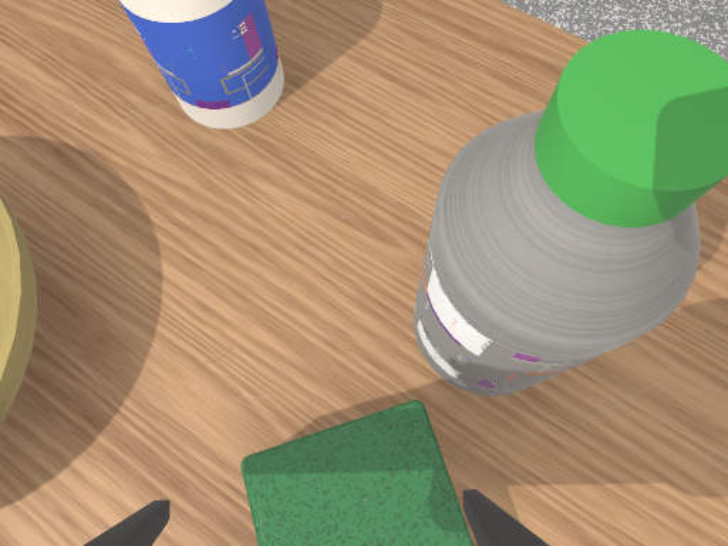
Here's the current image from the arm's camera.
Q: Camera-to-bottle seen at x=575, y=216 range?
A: Approx. 92 mm.
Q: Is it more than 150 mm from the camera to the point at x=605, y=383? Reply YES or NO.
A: YES.
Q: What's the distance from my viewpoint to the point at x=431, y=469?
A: Approx. 166 mm.
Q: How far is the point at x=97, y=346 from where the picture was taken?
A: Approx. 213 mm.
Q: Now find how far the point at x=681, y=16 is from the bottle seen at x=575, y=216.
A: Approx. 1534 mm.
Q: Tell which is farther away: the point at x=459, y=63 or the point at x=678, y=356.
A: The point at x=459, y=63.
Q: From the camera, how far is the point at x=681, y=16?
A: Approx. 1275 mm.
